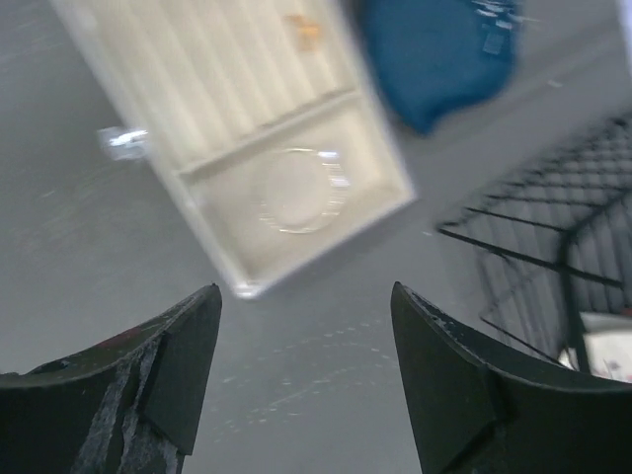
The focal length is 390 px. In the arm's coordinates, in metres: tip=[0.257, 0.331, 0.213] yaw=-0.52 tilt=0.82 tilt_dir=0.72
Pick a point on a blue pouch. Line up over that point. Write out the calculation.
Blue pouch: pixel (441, 54)
Where the gripper would land: (240, 246)
Offset right in the image: about 0.190 m
Offset up in the image: about 0.170 m
Image right, in the arm's axes = (cos(yaw), sin(yaw)) = (cos(-0.52), sin(-0.52)) = (0.868, -0.497)
Image up, in the arm's axes = (-sin(yaw), cos(yaw)) = (0.497, 0.868)
Move = offset right * image right + offset up * image up = 0.190 * (0.868, -0.497) + 0.170 * (0.497, 0.868) = (0.249, 0.053) m
Goal = tip + move = (0.257, 0.331) + (0.249, 0.053) = (0.506, 0.384) m
Distance to move = sqrt(0.249^2 + 0.053^2) = 0.255 m
Lined up before the move (within 0.02 m)? 0.255 >= 0.02, so no
